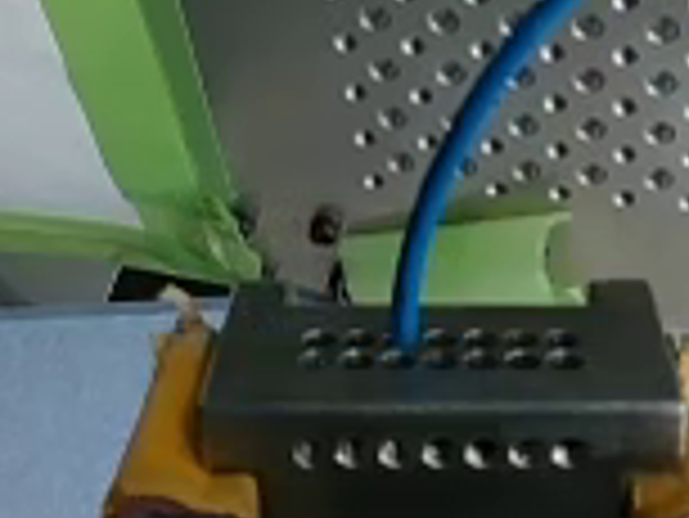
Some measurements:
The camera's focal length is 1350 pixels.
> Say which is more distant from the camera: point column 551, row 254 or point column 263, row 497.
Probably point column 551, row 254.
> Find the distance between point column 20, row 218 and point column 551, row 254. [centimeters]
It comes to 19.8cm.
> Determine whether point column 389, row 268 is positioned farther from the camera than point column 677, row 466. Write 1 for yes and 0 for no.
1
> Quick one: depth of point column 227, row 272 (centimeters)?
The depth is 49.1cm.
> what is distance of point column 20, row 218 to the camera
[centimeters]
50.5cm, roughly.
